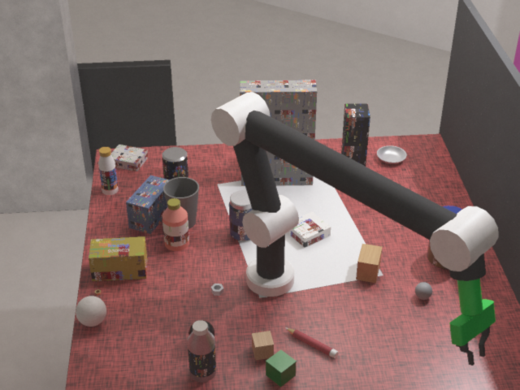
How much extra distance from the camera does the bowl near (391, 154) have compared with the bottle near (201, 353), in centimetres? 71 centimeters
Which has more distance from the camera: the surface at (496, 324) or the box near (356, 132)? the box near (356, 132)
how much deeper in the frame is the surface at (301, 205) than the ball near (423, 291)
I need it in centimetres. 31 centimeters
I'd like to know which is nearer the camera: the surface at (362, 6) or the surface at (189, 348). the surface at (189, 348)
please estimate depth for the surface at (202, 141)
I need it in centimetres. 406 centimeters
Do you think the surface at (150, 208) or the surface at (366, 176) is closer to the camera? the surface at (366, 176)
